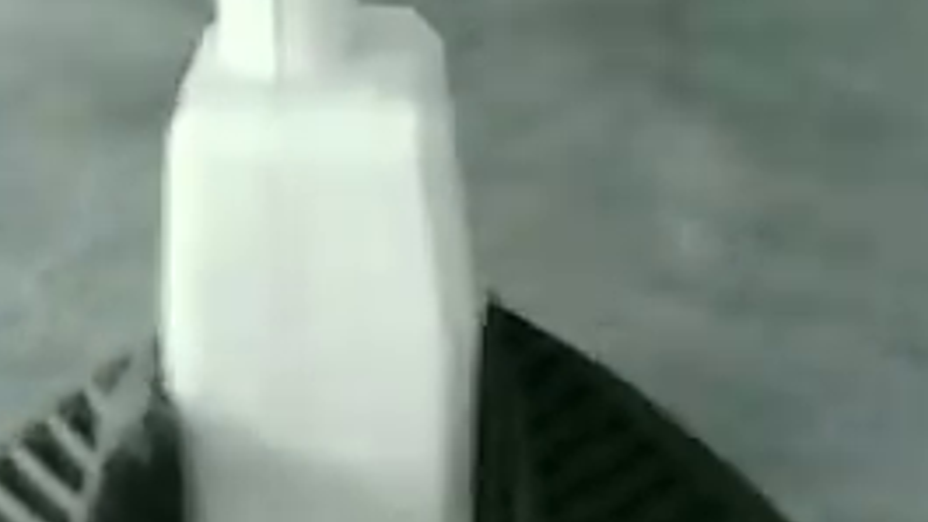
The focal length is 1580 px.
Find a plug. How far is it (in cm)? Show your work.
Pixel: (320, 303)
Opposite edges: (162, 336), (474, 336)
Apparent size = 474 − 162 = 312 px
True size ≈ 2.3 cm
Depth = focal length × true size ÷ apparent size = 1580 × 2.3 ÷ 312 = 11.6 cm
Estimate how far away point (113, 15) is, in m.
0.15
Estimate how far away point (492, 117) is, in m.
0.16
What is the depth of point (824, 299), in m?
0.16
